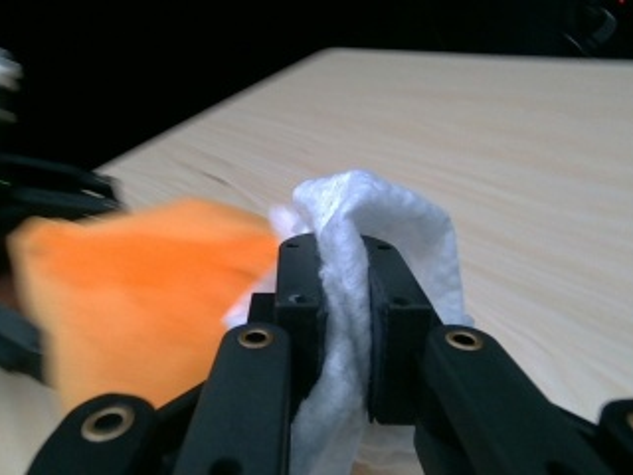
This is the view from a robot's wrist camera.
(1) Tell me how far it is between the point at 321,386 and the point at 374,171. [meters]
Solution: Around 0.303 meters.
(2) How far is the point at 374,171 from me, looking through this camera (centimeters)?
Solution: Around 36.6 centimeters.
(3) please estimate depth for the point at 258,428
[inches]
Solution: Around 2.0 inches.
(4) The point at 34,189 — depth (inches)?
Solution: Around 8.2 inches.
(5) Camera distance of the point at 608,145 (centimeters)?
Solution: Around 32.3 centimeters.
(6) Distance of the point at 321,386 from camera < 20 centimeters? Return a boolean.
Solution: True
